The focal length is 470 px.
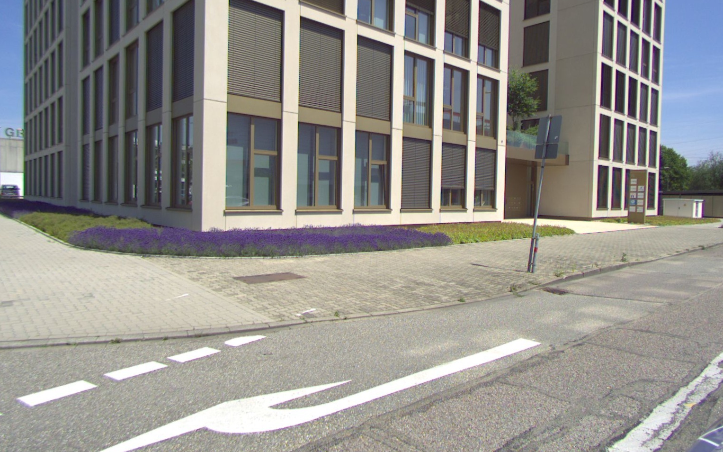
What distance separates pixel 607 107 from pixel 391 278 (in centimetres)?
3146

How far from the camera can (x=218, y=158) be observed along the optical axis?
46.2 feet

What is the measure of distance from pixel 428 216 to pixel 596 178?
60.4ft

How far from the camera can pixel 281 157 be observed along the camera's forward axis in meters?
15.7

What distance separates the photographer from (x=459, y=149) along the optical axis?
74.5 ft

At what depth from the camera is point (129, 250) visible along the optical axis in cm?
1065

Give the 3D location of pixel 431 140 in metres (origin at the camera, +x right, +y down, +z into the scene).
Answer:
(3.13, -3.72, 21.21)

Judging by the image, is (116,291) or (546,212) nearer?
(116,291)

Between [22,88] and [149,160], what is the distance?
35045mm

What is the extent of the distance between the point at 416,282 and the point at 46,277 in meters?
6.72

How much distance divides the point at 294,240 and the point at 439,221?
11.2 meters

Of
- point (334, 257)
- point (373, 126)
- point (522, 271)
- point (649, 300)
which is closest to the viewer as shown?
point (649, 300)

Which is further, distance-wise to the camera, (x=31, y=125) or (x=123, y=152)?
(x=31, y=125)

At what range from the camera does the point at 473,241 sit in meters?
16.9

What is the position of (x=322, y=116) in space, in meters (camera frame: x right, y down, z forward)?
(-1.42, -3.83, 16.83)

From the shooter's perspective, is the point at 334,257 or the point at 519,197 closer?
the point at 334,257

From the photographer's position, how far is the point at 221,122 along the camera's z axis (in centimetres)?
1411

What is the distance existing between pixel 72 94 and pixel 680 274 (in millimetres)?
32430

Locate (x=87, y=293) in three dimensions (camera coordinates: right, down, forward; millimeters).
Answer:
(-4229, 1007, 7087)

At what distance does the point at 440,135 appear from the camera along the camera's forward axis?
70.2 feet

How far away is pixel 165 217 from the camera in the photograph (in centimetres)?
1603

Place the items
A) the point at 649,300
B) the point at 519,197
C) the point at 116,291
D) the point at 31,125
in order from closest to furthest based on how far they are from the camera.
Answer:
the point at 116,291, the point at 649,300, the point at 519,197, the point at 31,125

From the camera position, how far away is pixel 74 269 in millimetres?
8756
